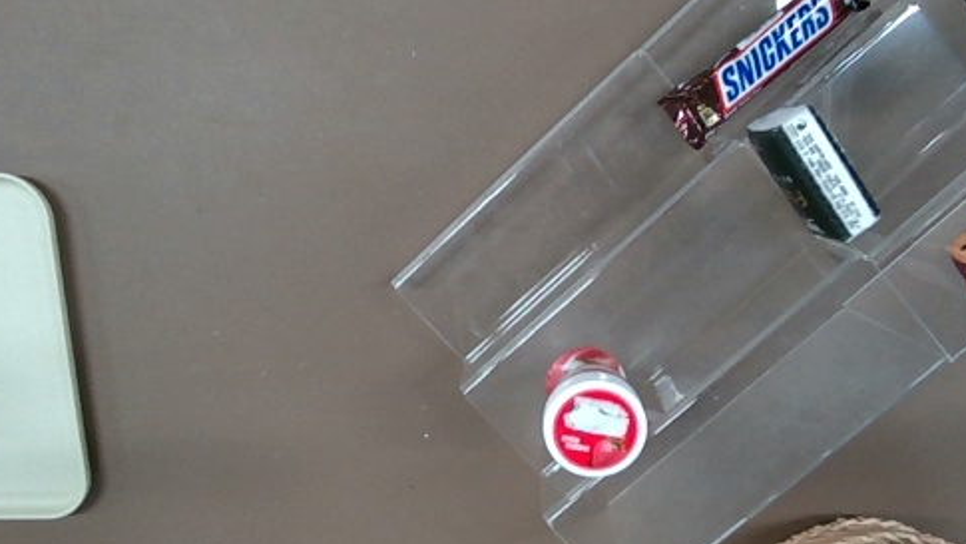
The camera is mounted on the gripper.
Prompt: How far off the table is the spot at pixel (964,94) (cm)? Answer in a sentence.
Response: Measured up from the table, the spot at pixel (964,94) is at 3 cm.

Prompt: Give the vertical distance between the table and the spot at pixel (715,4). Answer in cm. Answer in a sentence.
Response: Relative to the table, the height of the spot at pixel (715,4) is 0 cm.

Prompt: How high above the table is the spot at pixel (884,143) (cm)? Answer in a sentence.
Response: The spot at pixel (884,143) is 2 cm above the table.

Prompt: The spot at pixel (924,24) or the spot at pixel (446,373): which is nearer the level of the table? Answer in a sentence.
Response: The one that's lower is the spot at pixel (446,373).

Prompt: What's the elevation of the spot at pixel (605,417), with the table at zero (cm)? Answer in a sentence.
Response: The spot at pixel (605,417) is 17 cm above the table.

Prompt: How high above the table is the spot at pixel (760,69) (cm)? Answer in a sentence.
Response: The spot at pixel (760,69) is 5 cm above the table.

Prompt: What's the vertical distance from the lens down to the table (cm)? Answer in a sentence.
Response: The lens's height over the table is 56 cm.

